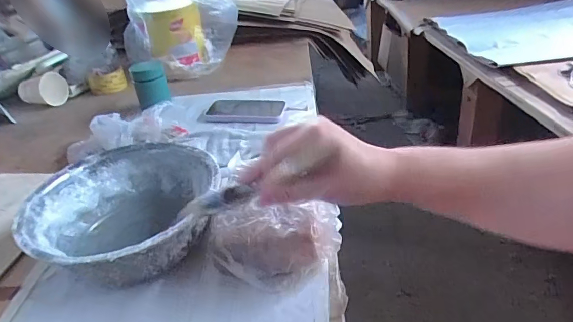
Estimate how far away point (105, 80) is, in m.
0.97
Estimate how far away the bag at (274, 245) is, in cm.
42.7
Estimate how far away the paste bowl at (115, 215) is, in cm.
48.6
